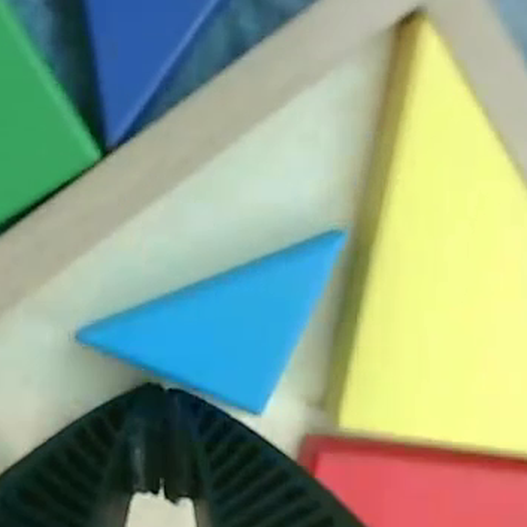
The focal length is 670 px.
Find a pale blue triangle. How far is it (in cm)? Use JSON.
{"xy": [227, 327], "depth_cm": 11.2}
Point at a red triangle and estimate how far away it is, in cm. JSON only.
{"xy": [459, 506], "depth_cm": 11.9}
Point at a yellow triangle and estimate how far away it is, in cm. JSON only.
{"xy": [488, 321], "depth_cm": 11.4}
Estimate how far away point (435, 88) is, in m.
0.11
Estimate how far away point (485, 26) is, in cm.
10.6
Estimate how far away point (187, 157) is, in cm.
10.6
